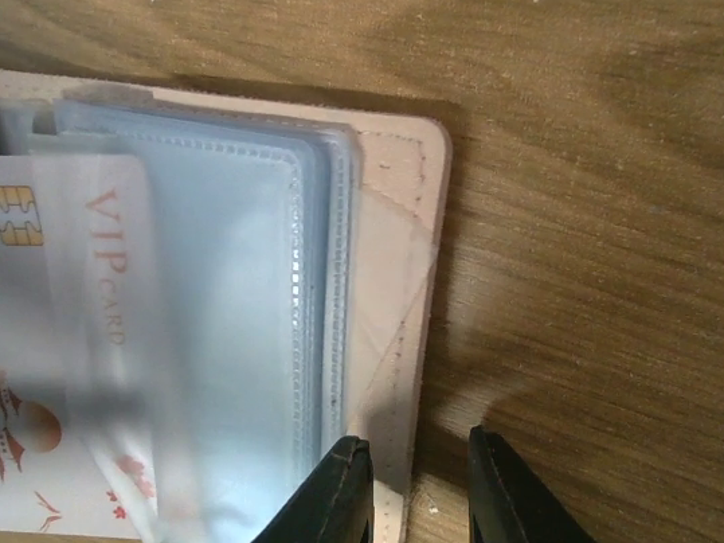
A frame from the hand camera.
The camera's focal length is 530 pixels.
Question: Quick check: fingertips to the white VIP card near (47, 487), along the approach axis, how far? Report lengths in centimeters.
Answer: 1.7 cm

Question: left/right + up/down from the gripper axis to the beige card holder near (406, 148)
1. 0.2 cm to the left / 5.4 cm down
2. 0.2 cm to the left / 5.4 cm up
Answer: 2. 0.2 cm to the left / 5.4 cm up

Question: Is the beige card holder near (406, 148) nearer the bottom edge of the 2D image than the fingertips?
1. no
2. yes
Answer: 1. no

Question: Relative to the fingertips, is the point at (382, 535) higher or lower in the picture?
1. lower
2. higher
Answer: 1. lower

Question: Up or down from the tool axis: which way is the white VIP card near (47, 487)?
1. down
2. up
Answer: 1. down

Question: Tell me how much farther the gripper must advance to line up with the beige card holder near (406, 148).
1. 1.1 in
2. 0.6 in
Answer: 2. 0.6 in

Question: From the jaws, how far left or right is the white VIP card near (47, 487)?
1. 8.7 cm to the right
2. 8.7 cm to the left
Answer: 2. 8.7 cm to the left

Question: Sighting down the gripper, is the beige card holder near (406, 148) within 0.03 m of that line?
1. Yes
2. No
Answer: 2. No

